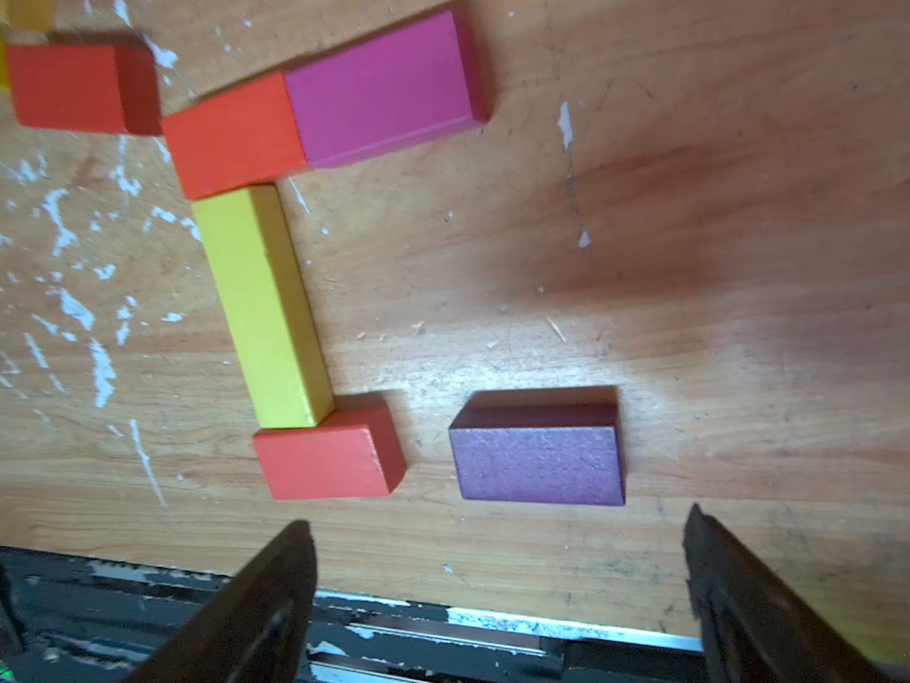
Input: From the jaws, how far left or right is the long yellow block @ <243, 228>? Report lengths in centimetres.
Output: The arm's lateral step to align the jaws with the long yellow block @ <243, 228> is 9.6 cm left.
Input: From the jaws, how far left or right is the red block @ <78, 87>? Report lengths in centimetres.
Output: The arm's lateral step to align the jaws with the red block @ <78, 87> is 16.2 cm left.
Input: From the jaws, how far left or right is the purple block @ <393, 94>? Report lengths in centimetres.
Output: The arm's lateral step to align the jaws with the purple block @ <393, 94> is 3.4 cm left.
Input: Would a 4.8 cm advance of the TCP along its approach vector fall short of the red block @ <78, 87>? Reply YES or NO.
Output: YES
Input: From the gripper's perspective, how far above or below its aim is the long yellow block @ <243, 228>? Report lengths in centimetres.
Output: In the gripper frame, the vertical correction needed to align with the long yellow block @ <243, 228> is 3.9 cm up.
Input: Would moving the gripper 20 cm in its pointing direction leave it still before the long yellow block @ <243, 228>? Reply YES or NO.
Output: NO
Input: From the wrist camera's point of view, how high or low is the red block @ <78, 87> relative to the gripper's aim? Report lengths in centimetres.
Output: From the hand camera's perspective, the red block @ <78, 87> is offset from the gripper centerline by 8.2 cm up.
Input: in the cam frame, jaws up or down toward the purple block @ <393, 94>
Output: As shown by the wrist cam, the gripper reaches the purple block @ <393, 94> in aim by moving up.
